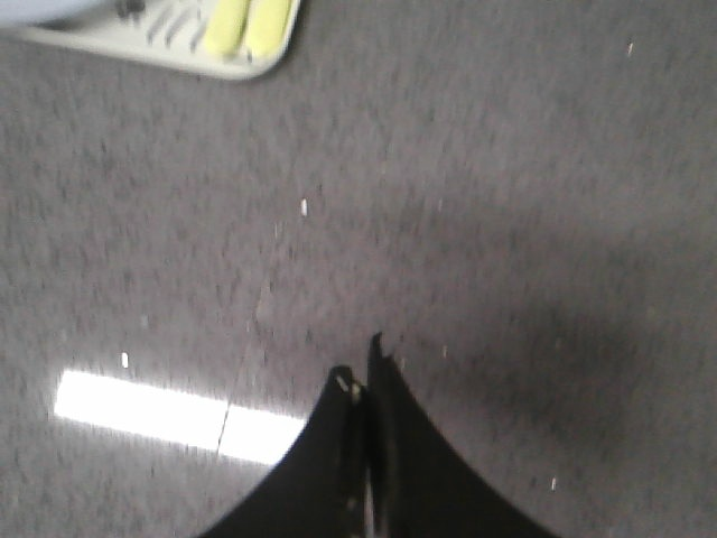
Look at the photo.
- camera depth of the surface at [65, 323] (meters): 0.32
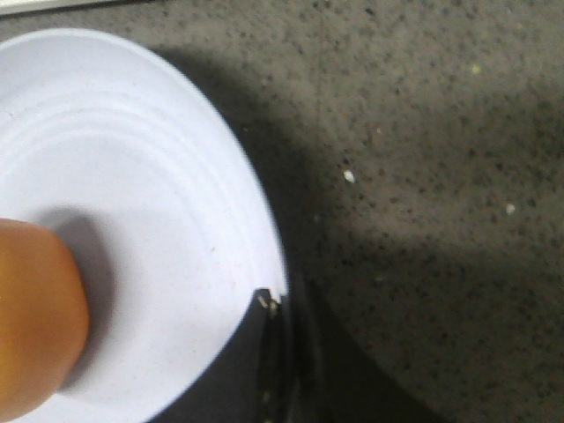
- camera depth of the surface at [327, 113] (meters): 0.17
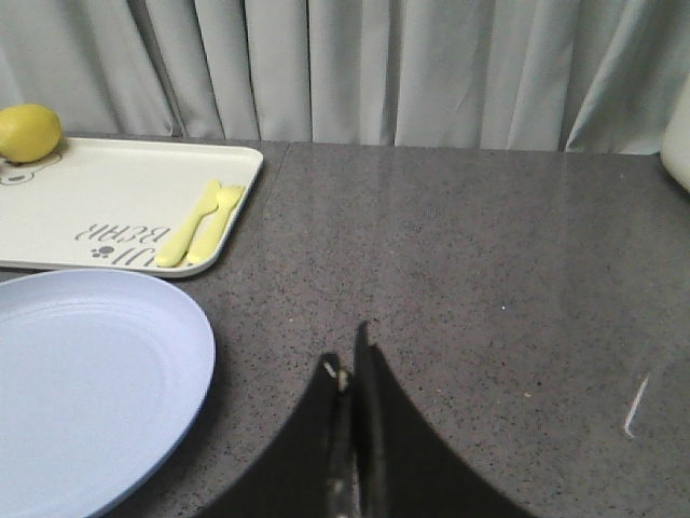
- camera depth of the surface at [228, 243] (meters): 0.51
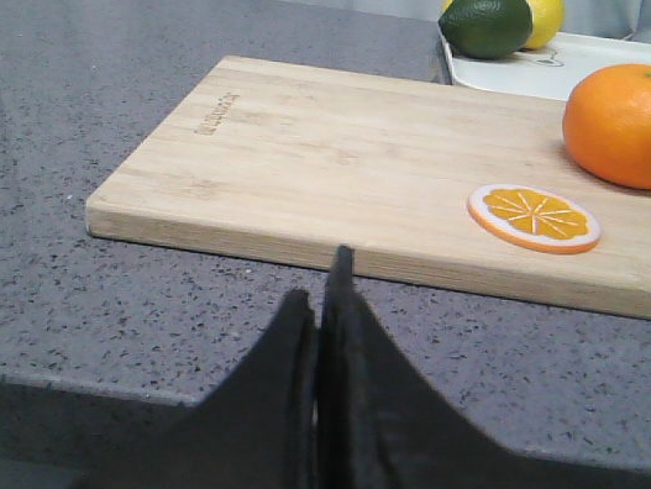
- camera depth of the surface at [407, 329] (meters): 0.23
